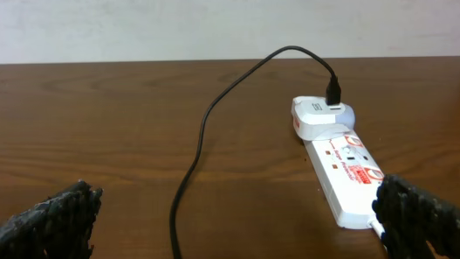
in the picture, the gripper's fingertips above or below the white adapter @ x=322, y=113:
Below.
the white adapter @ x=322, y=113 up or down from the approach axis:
Down.
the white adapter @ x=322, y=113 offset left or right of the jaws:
Right: 11.1 centimeters.
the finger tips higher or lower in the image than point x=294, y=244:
Higher.
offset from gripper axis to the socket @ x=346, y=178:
Right: 12.1 centimeters, down: 12.1 centimeters.
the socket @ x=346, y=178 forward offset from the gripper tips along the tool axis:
16.3 centimeters.
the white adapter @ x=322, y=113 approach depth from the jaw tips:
23.2 centimeters.
